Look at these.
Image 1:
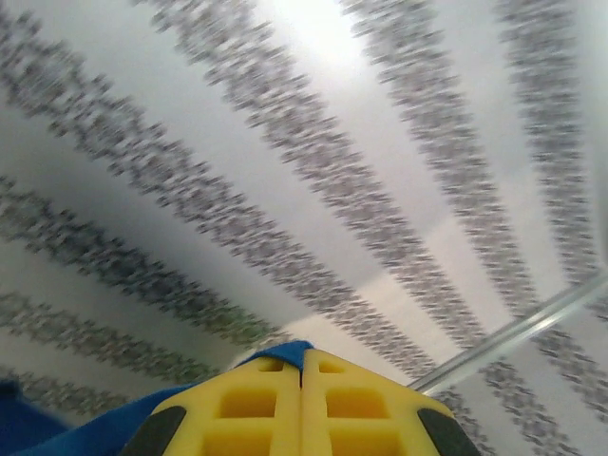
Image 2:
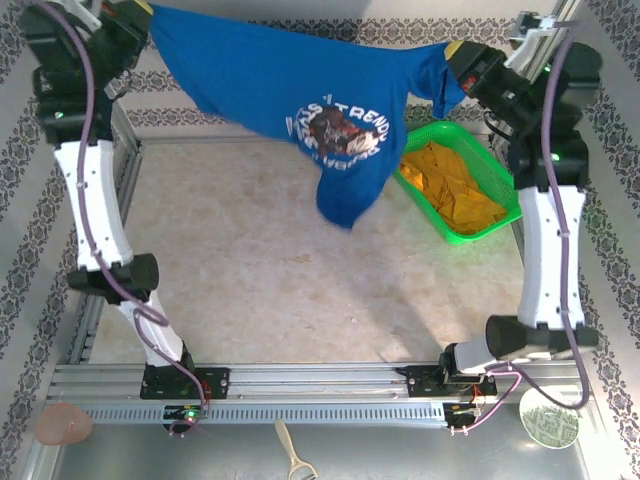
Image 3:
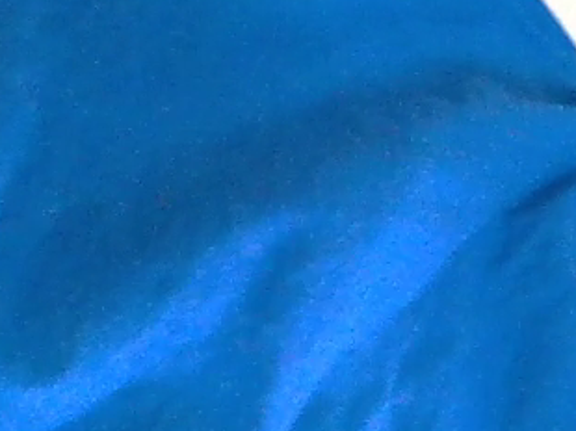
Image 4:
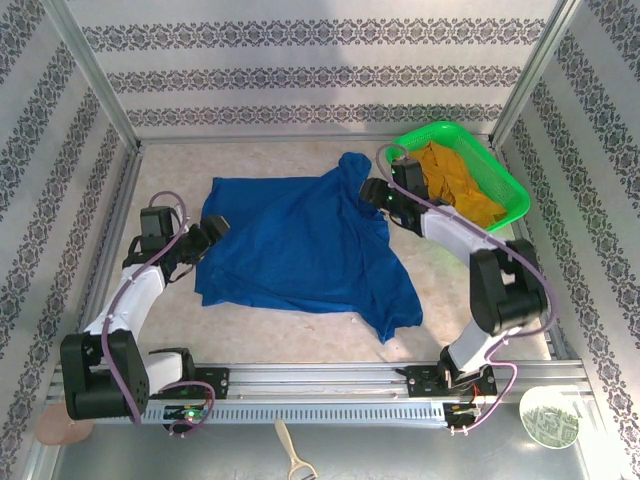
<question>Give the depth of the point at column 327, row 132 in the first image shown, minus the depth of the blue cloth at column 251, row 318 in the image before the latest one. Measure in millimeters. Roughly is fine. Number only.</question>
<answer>190</answer>
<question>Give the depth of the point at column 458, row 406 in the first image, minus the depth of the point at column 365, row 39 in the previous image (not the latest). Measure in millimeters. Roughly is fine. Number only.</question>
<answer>572</answer>
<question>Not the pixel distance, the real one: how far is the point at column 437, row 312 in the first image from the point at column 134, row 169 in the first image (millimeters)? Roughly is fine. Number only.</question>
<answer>612</answer>
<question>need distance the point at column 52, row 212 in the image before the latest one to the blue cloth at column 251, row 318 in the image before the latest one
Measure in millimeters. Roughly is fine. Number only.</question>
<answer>68</answer>
